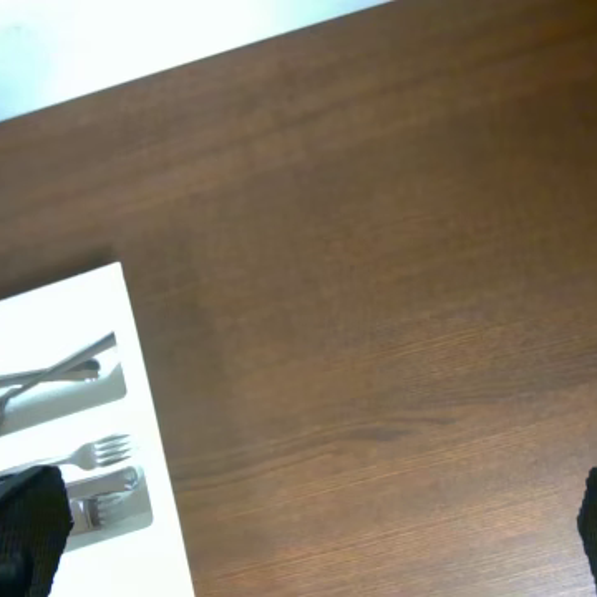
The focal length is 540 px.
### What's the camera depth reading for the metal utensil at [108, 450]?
About 46.9 cm.

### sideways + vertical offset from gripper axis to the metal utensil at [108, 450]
18.6 cm to the left, 24.6 cm down.

